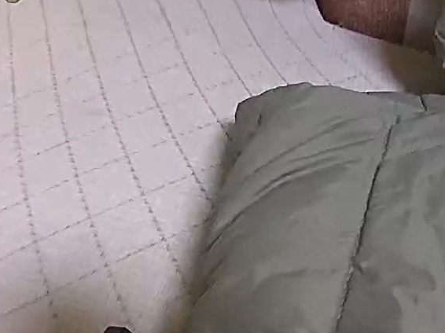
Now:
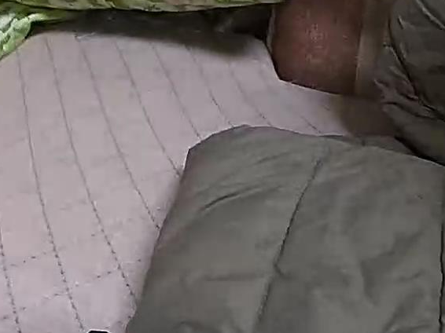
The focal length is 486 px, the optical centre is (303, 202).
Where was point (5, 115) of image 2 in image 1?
[27, 60]
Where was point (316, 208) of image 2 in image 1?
[393, 190]
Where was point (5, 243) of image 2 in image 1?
[33, 211]
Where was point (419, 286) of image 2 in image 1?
out of view
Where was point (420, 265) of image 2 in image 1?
out of view
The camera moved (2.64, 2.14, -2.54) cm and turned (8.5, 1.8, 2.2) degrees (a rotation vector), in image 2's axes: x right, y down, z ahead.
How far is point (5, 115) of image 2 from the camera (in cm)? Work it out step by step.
Same point in image 1: (27, 60)
Lens distortion: too large to triangulate
Depth ≈ 37.2 cm
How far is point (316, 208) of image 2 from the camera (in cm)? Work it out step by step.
Same point in image 1: (393, 190)
Lens distortion: small
With the camera's turn undone = (393, 190) rotated by (-8.5, -1.8, -2.2) degrees = (379, 259)
Shift in x = 379 − 316 = 63 px
Pixels from centre = 379 − 303 = 76 px
Depth = (focal length × move right − pixels from centre × move ahead) ÷ shift = (486 × 2.64 − 76 × (-2.54)) ÷ 63 = (1283.04 − (-193.04)) ÷ 63 = 1476.08 ÷ 63 = 23.4 cm
